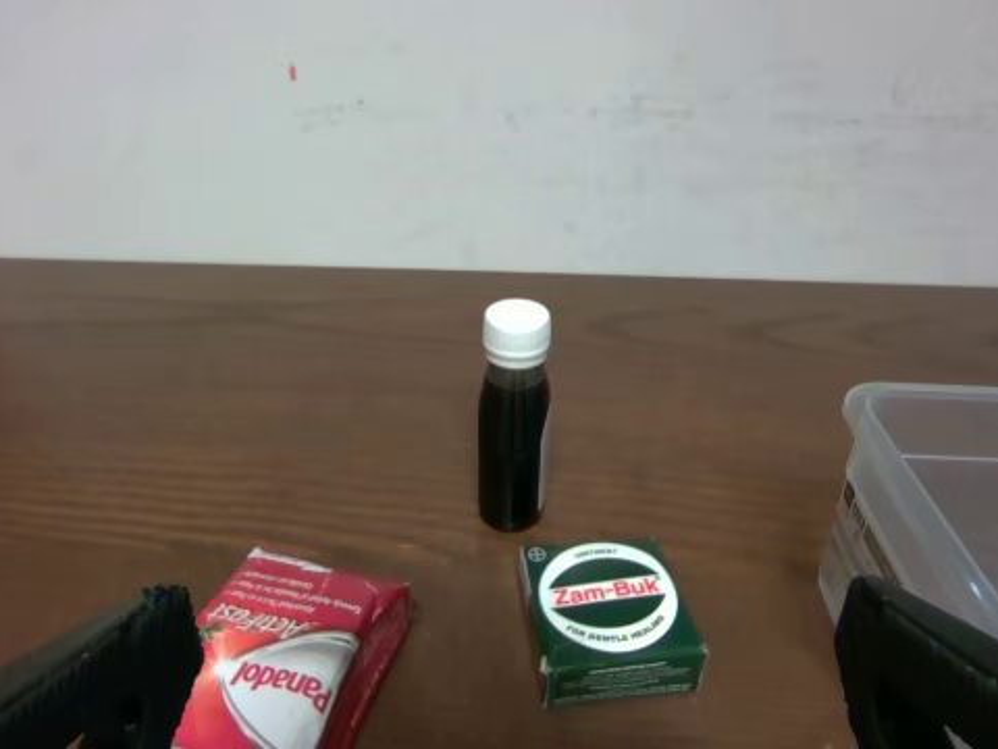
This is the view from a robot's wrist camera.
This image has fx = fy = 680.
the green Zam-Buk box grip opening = 63 millimetres.
